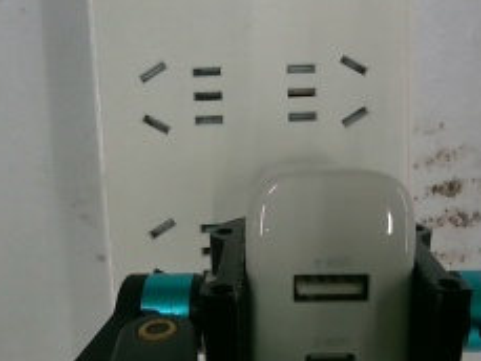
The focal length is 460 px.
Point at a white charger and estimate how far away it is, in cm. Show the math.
Pixel: (332, 217)
Edge pixels: (253, 305), (408, 305)
Size in the image = 408 − 253 = 155 px
Physical size ≈ 2.9 cm
Distance = focal length × physical size ÷ size in the image = 460 × 2.9 ÷ 155 = 8.6 cm
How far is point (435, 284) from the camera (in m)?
0.078
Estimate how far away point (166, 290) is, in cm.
8.5
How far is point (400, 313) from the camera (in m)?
0.085
